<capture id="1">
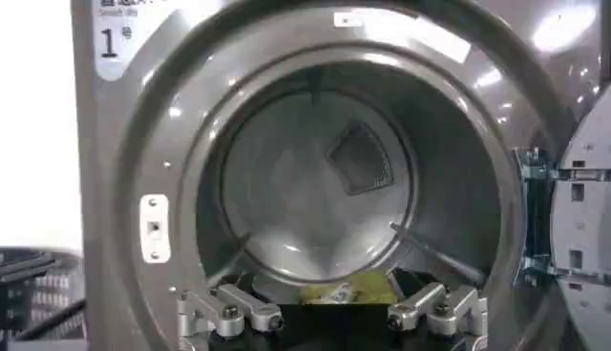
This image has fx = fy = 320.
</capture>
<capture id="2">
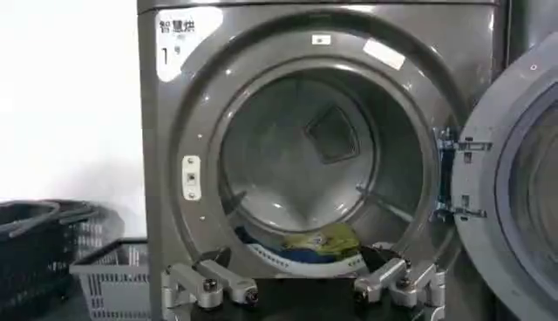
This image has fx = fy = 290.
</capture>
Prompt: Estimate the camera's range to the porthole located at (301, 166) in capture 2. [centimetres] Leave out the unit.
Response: 10.2

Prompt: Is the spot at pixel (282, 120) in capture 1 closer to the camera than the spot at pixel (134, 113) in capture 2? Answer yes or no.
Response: yes

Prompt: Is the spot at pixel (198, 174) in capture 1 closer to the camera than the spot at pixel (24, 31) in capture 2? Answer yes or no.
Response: yes

